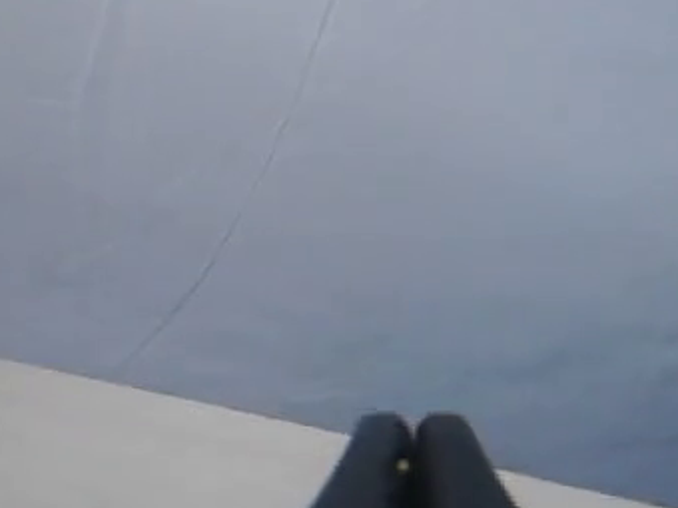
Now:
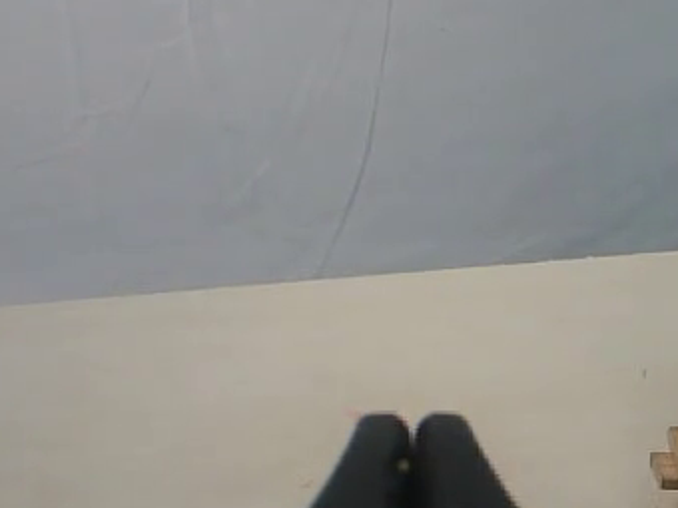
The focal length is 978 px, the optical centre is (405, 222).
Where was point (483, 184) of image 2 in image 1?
[307, 329]
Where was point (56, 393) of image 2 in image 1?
out of view
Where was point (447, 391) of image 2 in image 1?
out of view
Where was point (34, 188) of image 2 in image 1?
out of view
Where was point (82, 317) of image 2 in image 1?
out of view
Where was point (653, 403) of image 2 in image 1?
out of view
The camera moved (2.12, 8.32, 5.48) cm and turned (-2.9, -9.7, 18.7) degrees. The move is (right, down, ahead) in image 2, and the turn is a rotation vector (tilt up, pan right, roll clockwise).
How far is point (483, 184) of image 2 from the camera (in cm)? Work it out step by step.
In image 1: (307, 329)
Lens distortion: small
With the camera's turn undone = (307, 329) rotated by (2.9, 9.7, -18.7) degrees = (502, 279)
Disparity in y = 279 − 184 = 95 px
Pixels from centre = 279 − 222 = 57 px
Depth = (focal length × move down − pixels from centre × move ahead) / disparity = (978 × 8.32 − 57 × 5.48) / 95 = (8136.96 − 312.36) / 95 = 7824.6 / 95 = 82.4 cm
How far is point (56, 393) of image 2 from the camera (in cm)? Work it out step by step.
In image 1: out of view, so can't triangulate
Depth ≈ 59.0 cm
